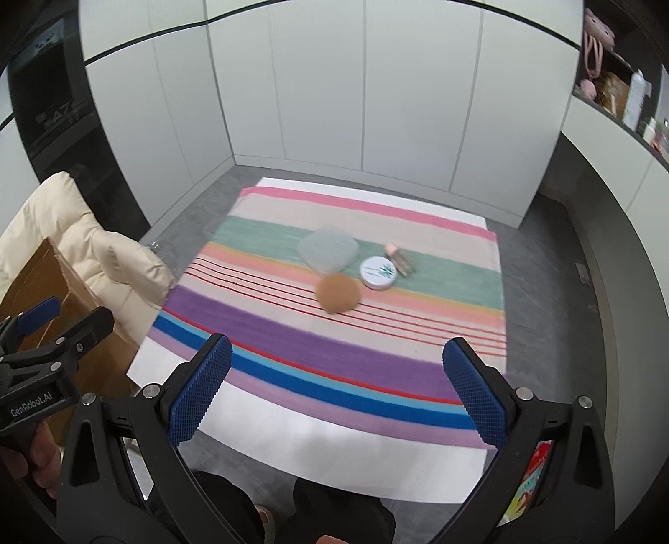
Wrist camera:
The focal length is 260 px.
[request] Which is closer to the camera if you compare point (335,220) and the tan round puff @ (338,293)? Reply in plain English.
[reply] Of point (335,220) and the tan round puff @ (338,293), the shallower in depth is the tan round puff @ (338,293).
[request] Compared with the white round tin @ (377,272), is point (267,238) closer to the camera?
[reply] no
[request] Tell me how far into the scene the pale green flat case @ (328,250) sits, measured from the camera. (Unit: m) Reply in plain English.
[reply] The range from the camera to the pale green flat case @ (328,250) is 0.415 m.
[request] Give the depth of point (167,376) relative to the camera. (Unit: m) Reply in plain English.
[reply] Judging by eye, point (167,376) is 0.302 m from the camera.
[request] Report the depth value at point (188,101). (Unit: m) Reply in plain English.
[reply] The scene depth at point (188,101) is 1.025 m.
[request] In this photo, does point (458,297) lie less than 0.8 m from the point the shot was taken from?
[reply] yes
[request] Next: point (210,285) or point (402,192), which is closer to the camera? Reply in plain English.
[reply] From the camera's viewpoint, the closer of point (210,285) and point (402,192) is point (210,285).
